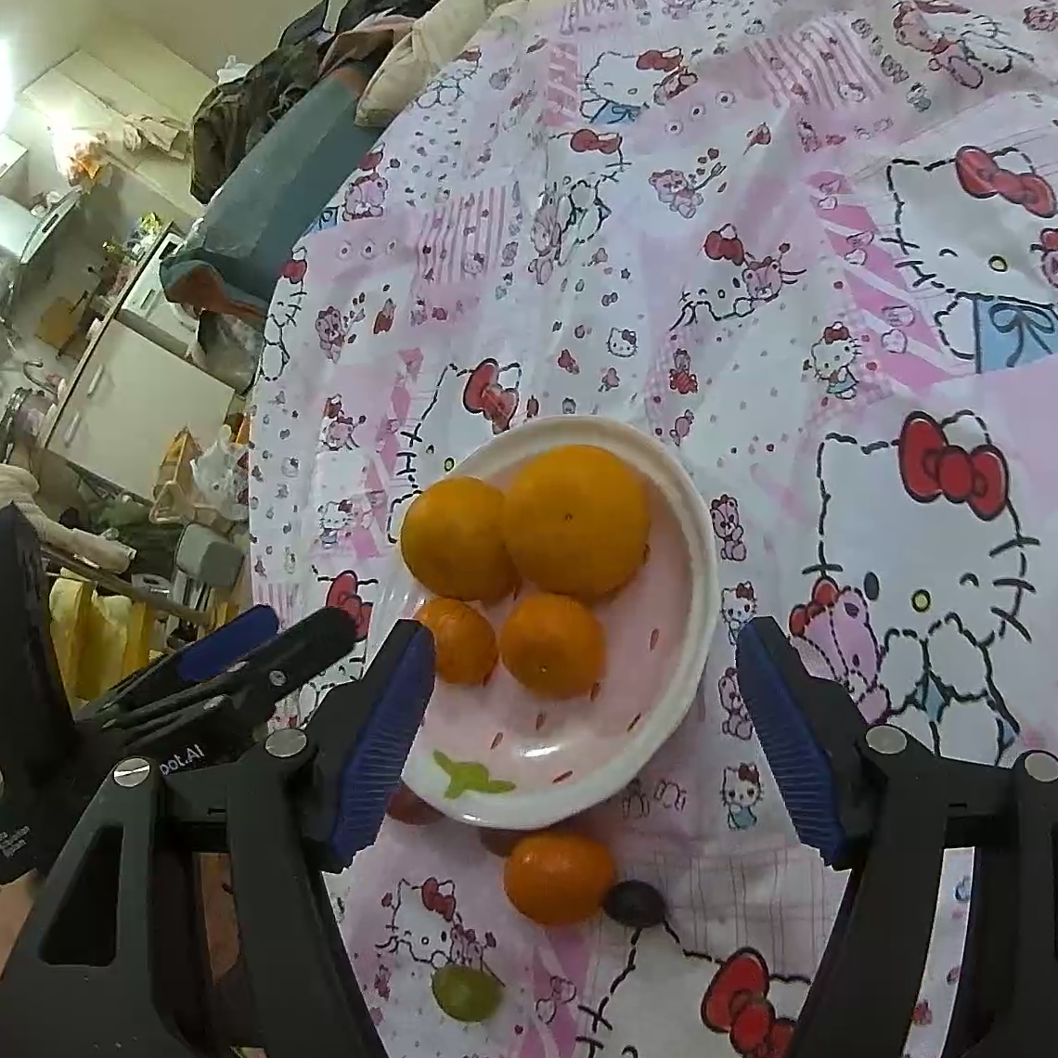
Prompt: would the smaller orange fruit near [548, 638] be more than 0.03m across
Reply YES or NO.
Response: YES

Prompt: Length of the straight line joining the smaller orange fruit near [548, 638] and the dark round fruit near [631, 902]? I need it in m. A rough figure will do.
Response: around 0.11m

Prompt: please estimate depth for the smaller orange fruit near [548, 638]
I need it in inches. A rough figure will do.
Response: around 9in

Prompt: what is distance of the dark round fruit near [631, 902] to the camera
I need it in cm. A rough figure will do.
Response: around 17cm

